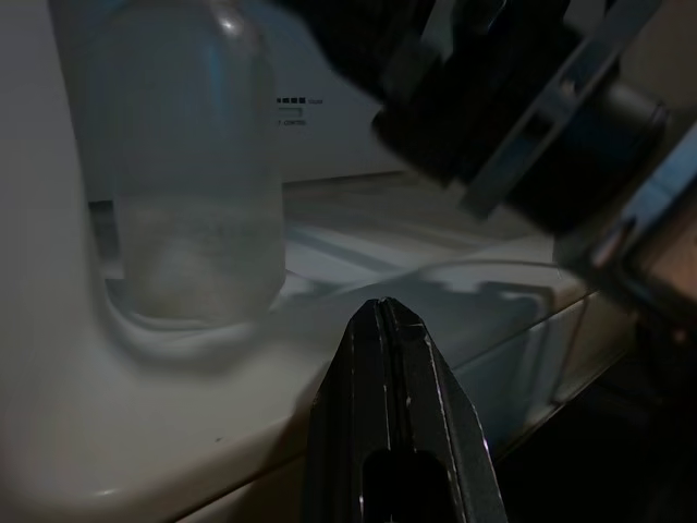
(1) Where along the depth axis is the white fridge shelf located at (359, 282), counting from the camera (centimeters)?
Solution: 17.4 centimeters
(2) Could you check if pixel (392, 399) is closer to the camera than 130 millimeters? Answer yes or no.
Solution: Yes
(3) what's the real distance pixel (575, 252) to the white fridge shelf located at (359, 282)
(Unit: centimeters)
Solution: 8.2 centimeters
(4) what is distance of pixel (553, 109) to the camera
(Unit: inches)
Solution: 4.2 inches
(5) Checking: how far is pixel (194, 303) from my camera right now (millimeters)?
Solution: 127 millimeters
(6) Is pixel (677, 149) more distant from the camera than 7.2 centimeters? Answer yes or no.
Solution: Yes
